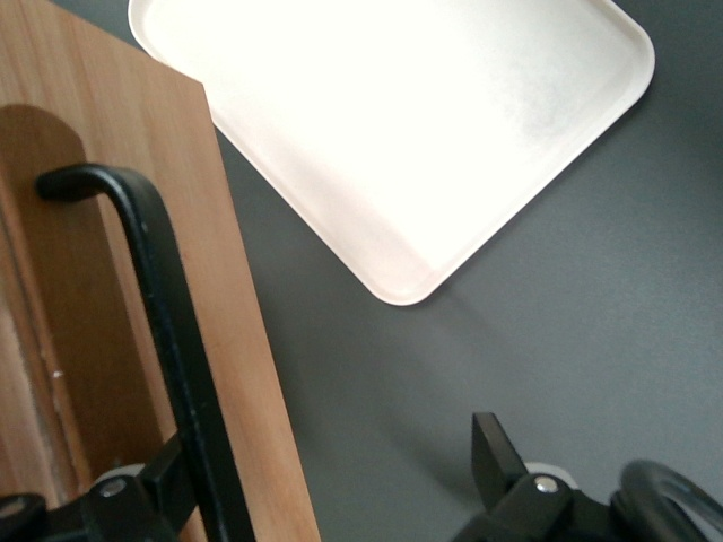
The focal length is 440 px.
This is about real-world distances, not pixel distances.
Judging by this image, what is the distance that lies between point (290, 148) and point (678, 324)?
13.42 inches

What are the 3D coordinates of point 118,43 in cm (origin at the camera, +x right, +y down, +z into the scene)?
(-10.4, -9.5, 18.0)

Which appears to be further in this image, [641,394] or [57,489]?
[641,394]

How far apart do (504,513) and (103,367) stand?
123 millimetres

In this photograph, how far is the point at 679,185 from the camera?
0.313m

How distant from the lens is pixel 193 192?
8.18 inches

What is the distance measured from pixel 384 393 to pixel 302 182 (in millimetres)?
202

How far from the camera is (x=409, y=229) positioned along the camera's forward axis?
0.365m

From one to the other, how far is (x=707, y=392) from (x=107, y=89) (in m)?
0.422

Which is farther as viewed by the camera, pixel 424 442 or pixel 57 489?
pixel 424 442

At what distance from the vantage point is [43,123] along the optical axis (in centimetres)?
13.8

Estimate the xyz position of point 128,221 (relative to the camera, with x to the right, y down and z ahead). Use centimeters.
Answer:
(-6.5, -1.4, 11.8)

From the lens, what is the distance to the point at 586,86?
320 mm

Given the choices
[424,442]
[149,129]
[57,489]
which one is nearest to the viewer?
[57,489]

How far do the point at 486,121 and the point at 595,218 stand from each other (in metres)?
0.112

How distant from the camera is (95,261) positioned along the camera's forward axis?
0.144 metres

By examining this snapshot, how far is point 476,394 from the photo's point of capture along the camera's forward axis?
1.213 ft

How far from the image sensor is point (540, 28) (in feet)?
1.058

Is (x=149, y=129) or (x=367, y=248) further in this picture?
(x=367, y=248)

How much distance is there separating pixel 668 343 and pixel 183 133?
14.17 inches

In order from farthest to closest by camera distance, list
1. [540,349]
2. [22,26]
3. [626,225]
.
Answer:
[540,349], [626,225], [22,26]

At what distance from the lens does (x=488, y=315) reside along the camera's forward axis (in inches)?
14.14

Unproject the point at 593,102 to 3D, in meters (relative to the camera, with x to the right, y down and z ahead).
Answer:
(0.168, -0.126, 0.320)
